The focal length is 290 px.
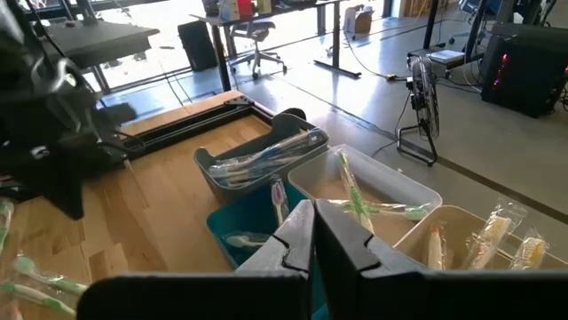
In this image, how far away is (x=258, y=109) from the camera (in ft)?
2.383

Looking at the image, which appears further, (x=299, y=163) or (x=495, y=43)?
(x=495, y=43)

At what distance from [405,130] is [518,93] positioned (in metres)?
1.022

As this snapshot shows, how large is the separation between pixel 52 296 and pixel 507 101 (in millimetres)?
3015

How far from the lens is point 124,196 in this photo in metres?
0.516

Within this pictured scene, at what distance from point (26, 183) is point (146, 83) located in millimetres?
3668

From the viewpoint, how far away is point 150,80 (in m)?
3.502

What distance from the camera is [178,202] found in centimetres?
49.3

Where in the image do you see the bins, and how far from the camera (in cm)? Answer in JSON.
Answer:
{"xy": [306, 178], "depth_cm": 45.5}

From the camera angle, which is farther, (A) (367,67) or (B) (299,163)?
(A) (367,67)

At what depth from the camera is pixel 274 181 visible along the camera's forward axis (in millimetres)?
405

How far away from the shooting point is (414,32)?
4404 mm

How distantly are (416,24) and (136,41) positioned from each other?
15.593 ft

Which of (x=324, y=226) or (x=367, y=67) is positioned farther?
(x=367, y=67)

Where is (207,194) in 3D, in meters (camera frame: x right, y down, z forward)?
(-0.145, 0.061, 0.504)

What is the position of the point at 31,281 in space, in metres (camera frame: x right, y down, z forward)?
(-0.349, 0.164, 0.383)

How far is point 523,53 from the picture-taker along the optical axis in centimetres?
219.8

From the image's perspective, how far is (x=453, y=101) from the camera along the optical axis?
8.397ft
